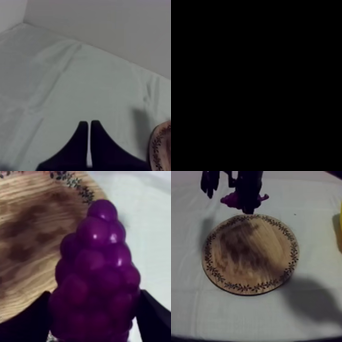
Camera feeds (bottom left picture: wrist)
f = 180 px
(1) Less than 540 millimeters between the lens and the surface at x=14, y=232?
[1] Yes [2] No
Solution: [1]
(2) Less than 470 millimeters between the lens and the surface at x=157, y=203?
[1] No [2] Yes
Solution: [2]
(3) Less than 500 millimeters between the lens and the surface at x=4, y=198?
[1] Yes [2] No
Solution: [1]
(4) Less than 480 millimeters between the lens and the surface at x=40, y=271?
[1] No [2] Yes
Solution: [2]
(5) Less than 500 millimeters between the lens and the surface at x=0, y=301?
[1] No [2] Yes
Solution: [2]
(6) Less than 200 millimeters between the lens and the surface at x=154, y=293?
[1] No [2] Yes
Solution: [1]
